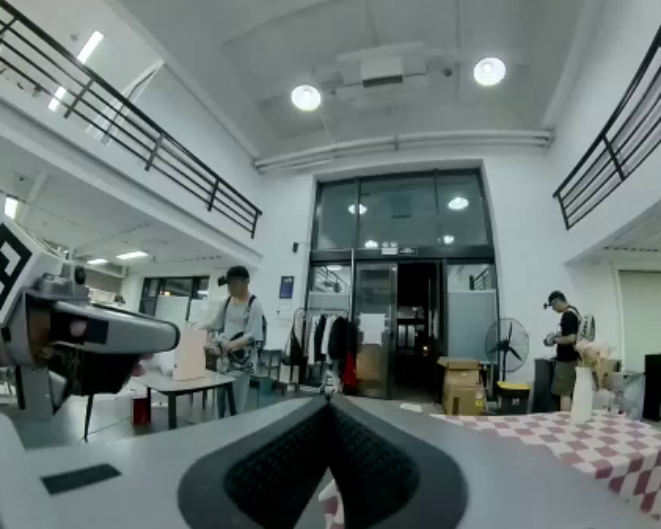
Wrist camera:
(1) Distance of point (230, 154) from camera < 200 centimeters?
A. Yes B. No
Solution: B
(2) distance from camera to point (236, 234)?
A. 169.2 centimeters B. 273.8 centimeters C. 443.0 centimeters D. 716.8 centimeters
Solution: C
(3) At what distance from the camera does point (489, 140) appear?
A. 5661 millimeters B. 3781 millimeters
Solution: B
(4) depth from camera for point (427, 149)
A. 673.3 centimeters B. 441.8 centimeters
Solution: B
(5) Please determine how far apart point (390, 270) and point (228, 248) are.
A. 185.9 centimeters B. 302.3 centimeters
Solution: B
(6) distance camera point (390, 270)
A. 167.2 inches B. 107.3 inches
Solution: A
